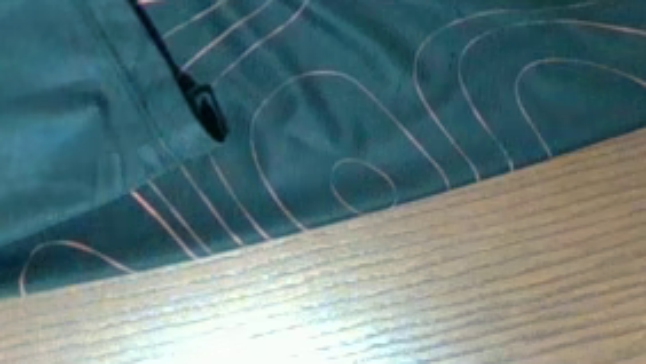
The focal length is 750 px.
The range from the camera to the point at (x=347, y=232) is 30.6 cm.
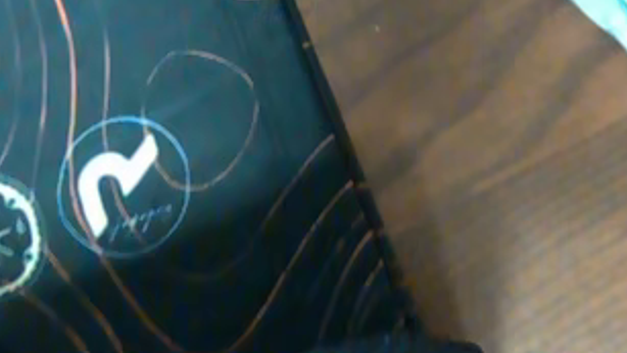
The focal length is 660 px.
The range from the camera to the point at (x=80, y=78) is 22.8 cm.
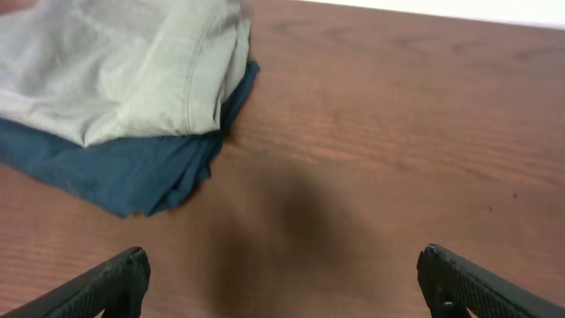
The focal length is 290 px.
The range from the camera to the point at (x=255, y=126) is 33.7 cm.
